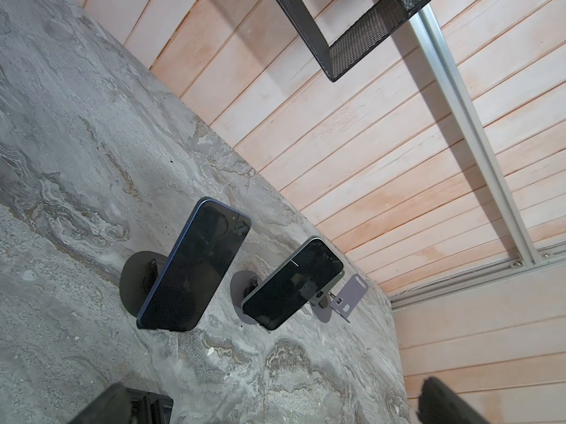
Approach-axis distance from fingertips to the round-based stand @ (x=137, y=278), please. Give it in cm. Answer in a sentence.
Depth-wise, along the approach, the round-based stand lies in front of the fingers by 22.3 cm.
Should you shift left or right to be lined up with the round-based stand? Tell me briefly.
Measured against the claw, the round-based stand lies left.
